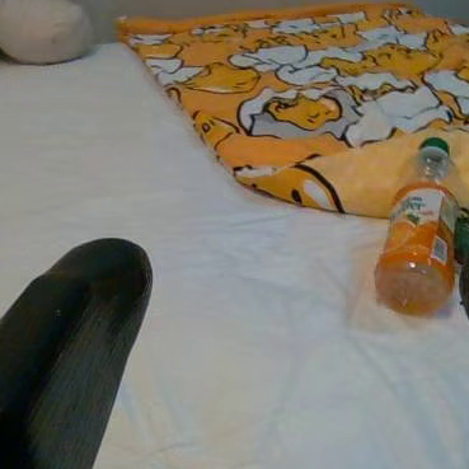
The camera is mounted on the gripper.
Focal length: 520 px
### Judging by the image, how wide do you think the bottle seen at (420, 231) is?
approx. 1.9 inches

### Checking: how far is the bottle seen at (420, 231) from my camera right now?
approx. 14.6 inches

